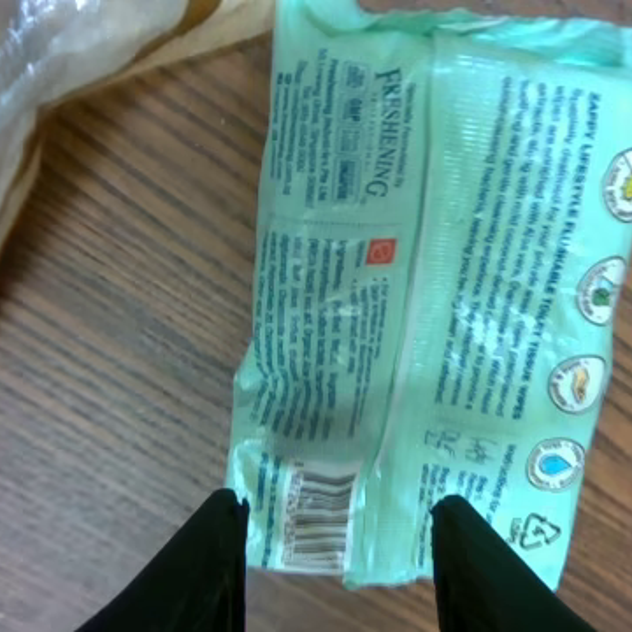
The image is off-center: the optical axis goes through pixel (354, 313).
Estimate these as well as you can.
Quick one: the teal packet relative to the gripper fingertips, in inches, axes x right, y down, z forward?
(0.7, -2.5, -0.2)
Locate the barcode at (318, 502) in 3D relative to the camera. Output x, y, z in inches, where the axes are x right, y down, z forward.
(-0.3, 1.5, 4.6)
